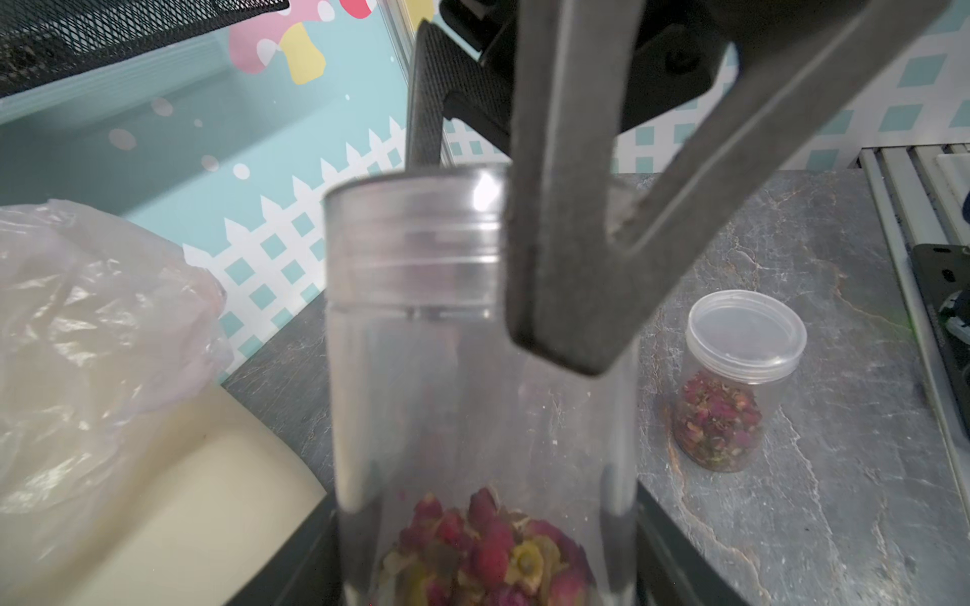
[request] How much more forward travel do the fingers need to be level with the lid located at <745, 331>? In inches, please.
[reply] 4
[request] left/right distance from the fingertips to the lid located at <745, 331>
In inches, please.
[reply] right by 6
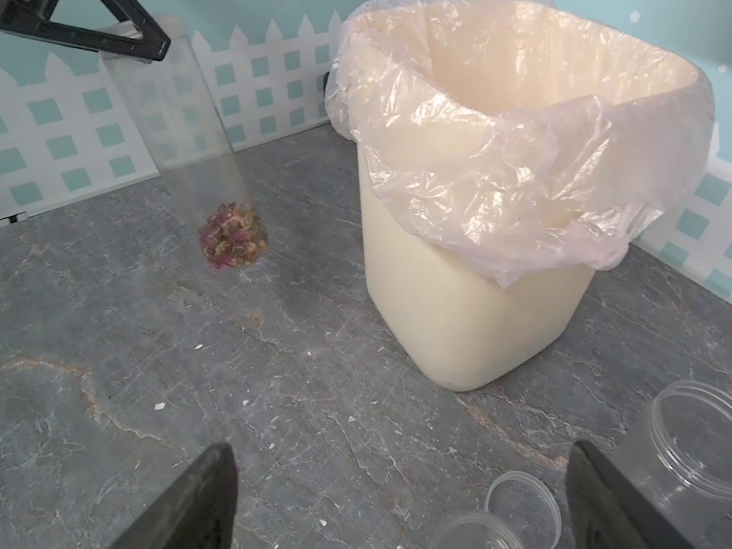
[request] How much more forward travel do the fingers need to be level with the lid located at <521, 501>? In inches, please.
[reply] 6
[request] left/right distance from the fingertips to the lid located at <521, 501>
In inches, please.
[reply] right by 4
